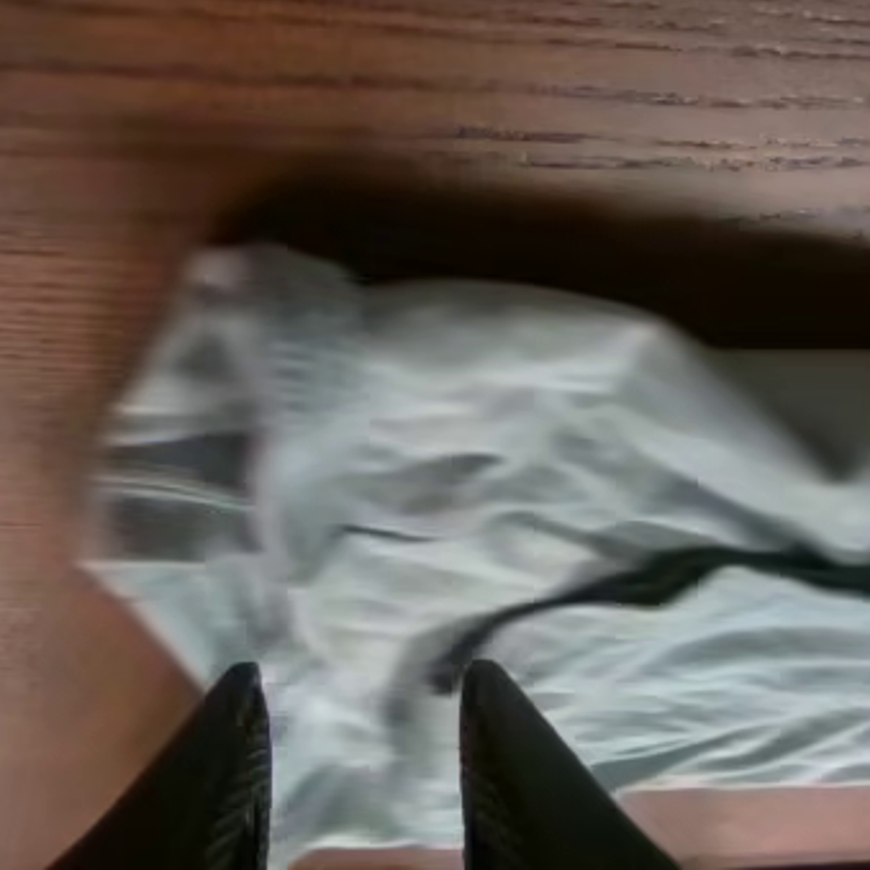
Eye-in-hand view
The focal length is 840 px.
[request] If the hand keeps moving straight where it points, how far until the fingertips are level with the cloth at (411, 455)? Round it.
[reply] Roughly 0.05 meters ahead of the tips.
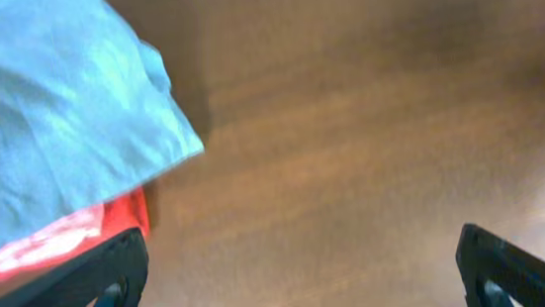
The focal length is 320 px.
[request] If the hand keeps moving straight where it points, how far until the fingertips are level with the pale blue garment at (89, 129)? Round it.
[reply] Roughly 0.13 meters ahead of the tips.
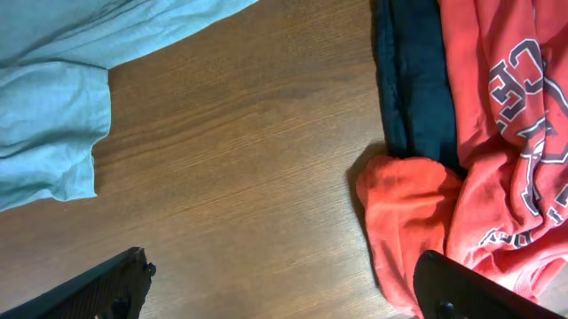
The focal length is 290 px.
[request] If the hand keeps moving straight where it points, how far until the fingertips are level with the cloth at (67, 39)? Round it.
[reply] Roughly 0.23 meters ahead of the tips.
